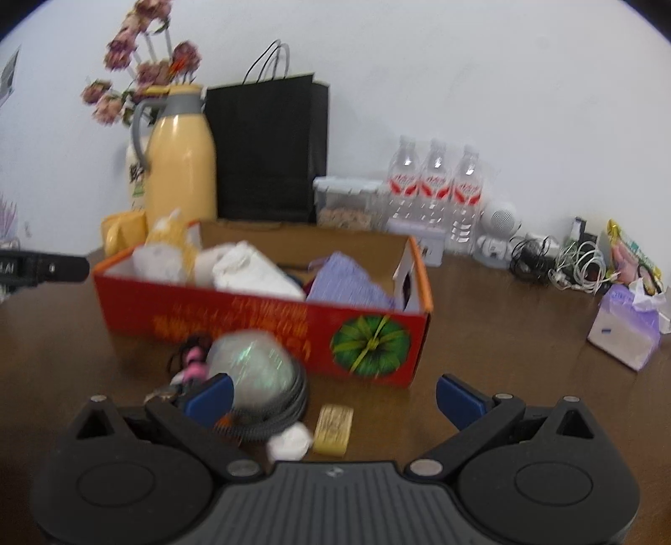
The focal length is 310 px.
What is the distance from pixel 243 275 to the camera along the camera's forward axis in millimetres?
300

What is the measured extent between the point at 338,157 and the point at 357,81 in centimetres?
17.6

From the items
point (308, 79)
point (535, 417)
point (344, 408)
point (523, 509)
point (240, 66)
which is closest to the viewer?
point (523, 509)

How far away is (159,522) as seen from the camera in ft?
0.118

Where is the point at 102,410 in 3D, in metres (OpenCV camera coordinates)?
(-0.067, 0.031, 0.067)

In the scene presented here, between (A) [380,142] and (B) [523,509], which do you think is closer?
(B) [523,509]

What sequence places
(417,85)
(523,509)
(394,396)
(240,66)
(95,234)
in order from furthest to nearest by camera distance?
(95,234), (240,66), (417,85), (394,396), (523,509)

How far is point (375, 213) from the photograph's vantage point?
1.730 feet

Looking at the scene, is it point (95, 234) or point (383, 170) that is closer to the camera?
point (383, 170)

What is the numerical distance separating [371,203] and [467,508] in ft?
1.659

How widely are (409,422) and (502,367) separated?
0.128m

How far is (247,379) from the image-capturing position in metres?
0.179

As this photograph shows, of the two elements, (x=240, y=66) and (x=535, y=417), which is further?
(x=240, y=66)

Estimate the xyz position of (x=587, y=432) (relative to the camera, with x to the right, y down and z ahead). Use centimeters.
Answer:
(7.0, 3.6, 6.0)

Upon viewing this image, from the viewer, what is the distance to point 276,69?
1.787 feet

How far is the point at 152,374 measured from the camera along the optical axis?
0.234 m

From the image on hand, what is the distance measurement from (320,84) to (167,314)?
0.496 metres

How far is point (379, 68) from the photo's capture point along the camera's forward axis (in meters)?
0.507

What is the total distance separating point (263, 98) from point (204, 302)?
464 millimetres

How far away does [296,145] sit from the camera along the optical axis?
508mm

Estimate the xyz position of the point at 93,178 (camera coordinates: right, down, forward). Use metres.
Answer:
(-0.846, -0.433, 0.776)

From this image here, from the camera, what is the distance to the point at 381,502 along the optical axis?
0.153ft

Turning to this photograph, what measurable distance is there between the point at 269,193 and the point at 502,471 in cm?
59.1
